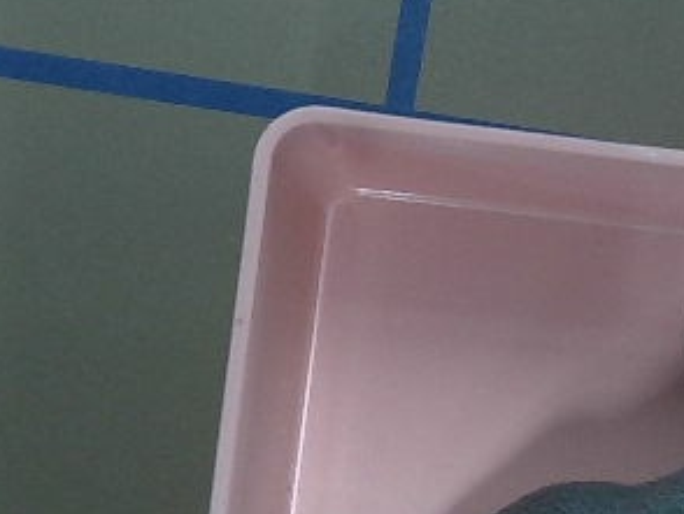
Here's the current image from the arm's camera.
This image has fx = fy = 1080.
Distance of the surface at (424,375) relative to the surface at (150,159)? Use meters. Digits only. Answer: 0.118
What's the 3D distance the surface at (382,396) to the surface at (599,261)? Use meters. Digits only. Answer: 0.086
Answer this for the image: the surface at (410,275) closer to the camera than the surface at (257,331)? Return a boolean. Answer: False
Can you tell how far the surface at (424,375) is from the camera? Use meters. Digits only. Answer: 0.360
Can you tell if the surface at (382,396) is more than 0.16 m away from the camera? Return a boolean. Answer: True
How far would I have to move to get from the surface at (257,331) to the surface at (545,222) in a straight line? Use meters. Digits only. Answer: 0.125
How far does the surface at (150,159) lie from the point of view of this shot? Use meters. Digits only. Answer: 0.371
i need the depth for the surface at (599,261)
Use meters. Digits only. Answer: 0.357
